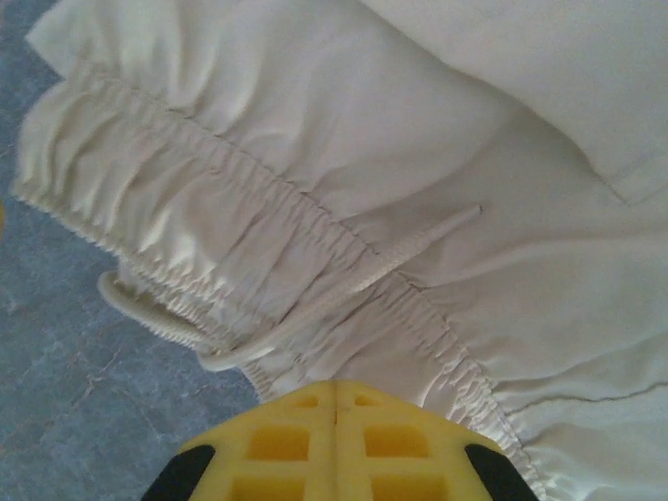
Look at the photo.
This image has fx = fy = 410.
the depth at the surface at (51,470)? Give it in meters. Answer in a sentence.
From the lens, the surface at (51,470) is about 0.274 meters away.
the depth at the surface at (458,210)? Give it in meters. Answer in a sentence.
From the lens, the surface at (458,210) is about 0.133 meters away.
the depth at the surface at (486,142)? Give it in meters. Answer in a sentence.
From the lens, the surface at (486,142) is about 0.129 meters away.
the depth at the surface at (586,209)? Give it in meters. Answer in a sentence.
From the lens, the surface at (586,209) is about 0.129 meters away.
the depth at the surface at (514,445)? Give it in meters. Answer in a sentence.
From the lens, the surface at (514,445) is about 0.138 meters away.
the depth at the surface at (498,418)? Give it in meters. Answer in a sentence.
From the lens, the surface at (498,418) is about 0.136 meters away.
